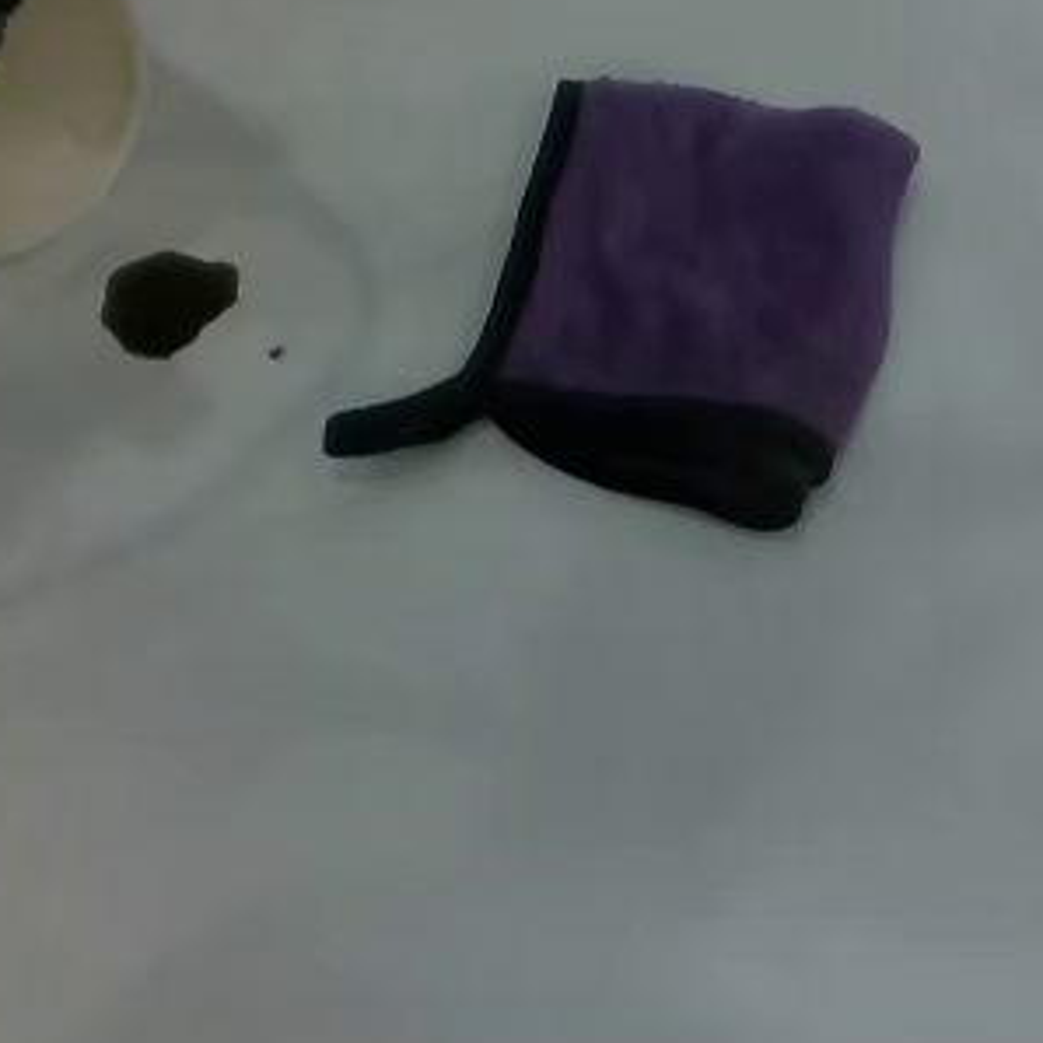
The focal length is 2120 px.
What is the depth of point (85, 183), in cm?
62.0
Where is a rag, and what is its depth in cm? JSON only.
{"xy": [715, 295], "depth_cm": 57.8}
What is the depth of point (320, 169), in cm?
63.3
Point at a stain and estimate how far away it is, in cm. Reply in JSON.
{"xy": [169, 302], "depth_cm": 61.1}
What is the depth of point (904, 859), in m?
0.51
